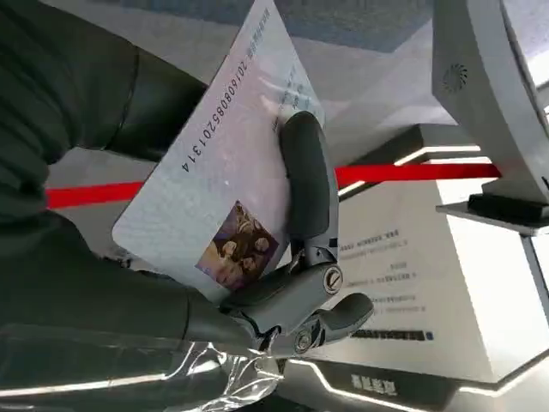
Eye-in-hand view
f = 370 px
Could you figure out which of the surface at [467, 76] and the surface at [368, 149] is farther away?
Answer:
surface at [368, 149]
I want to know how far the surface at [489, 361] is from the camera. I need it in m.
Answer:
2.58
Please give distance of the surface at [489, 361] from the surface at [398, 86]. I need it in m.
Answer:
2.09
